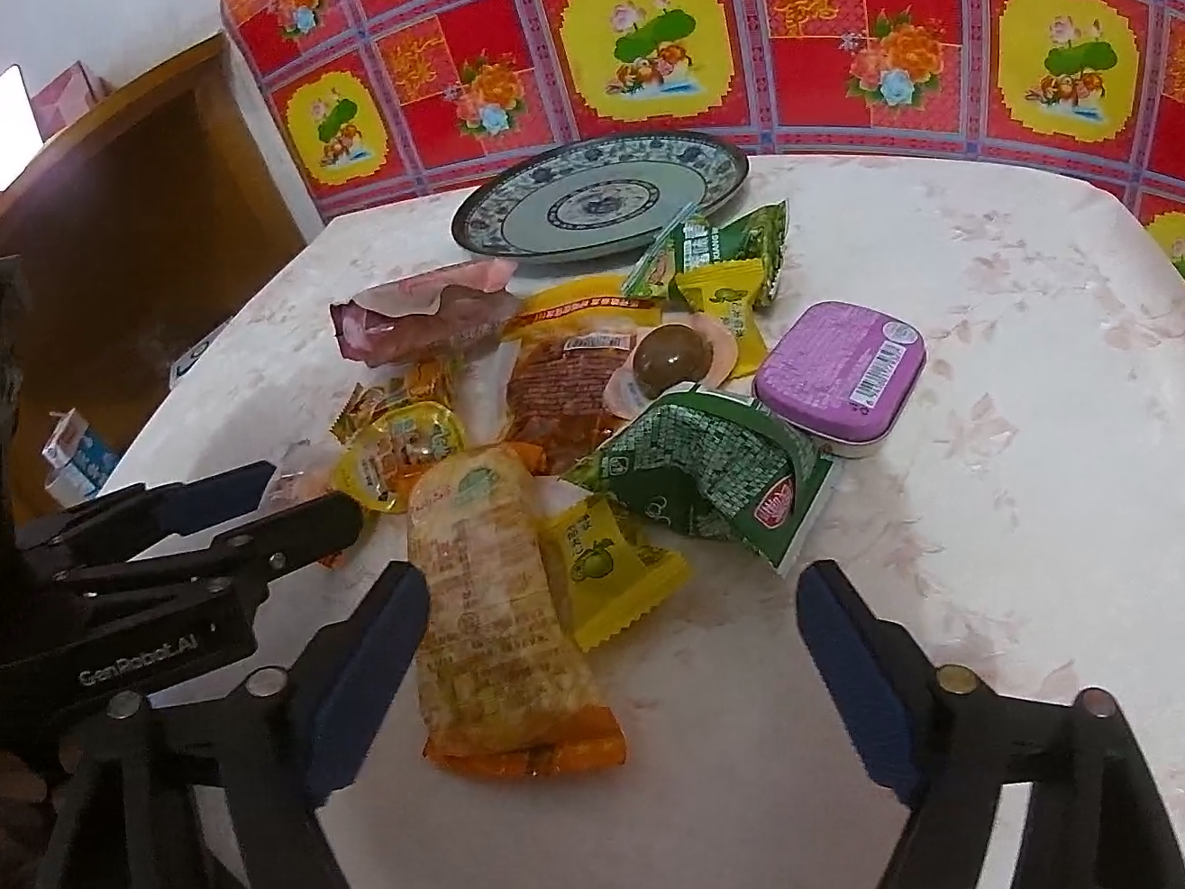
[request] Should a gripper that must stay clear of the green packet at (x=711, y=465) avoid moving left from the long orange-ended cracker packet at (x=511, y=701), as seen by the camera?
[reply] No
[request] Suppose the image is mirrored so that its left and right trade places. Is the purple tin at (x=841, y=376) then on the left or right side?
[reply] Left
